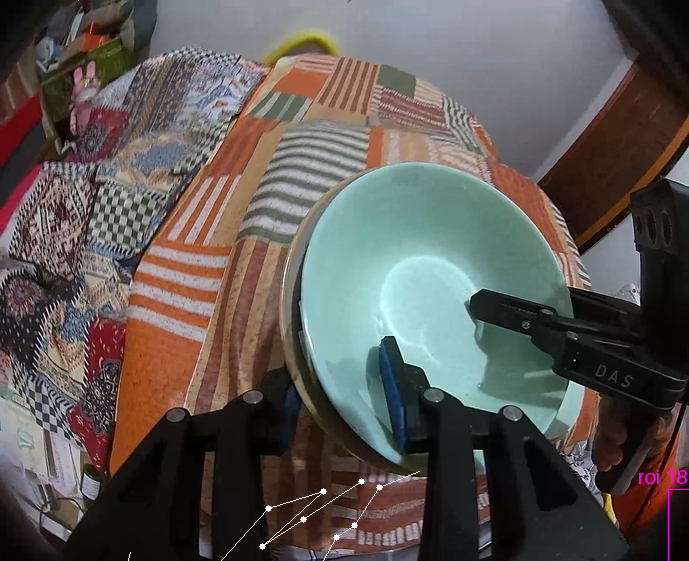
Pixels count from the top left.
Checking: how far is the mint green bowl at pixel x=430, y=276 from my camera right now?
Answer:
15.0 cm
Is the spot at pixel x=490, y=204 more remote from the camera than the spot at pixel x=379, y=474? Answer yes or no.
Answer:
No
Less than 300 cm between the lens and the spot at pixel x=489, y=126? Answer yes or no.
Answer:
Yes
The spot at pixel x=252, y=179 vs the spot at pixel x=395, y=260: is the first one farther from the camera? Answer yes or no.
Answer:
Yes
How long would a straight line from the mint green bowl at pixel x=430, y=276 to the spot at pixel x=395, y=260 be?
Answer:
2.4 cm
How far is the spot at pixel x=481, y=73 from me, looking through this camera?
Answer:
110.6 cm
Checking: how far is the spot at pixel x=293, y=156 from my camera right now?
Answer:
29.4 cm
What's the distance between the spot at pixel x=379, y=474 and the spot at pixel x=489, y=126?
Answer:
208.5 cm
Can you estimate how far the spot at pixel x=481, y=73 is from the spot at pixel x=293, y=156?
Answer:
165.5 cm
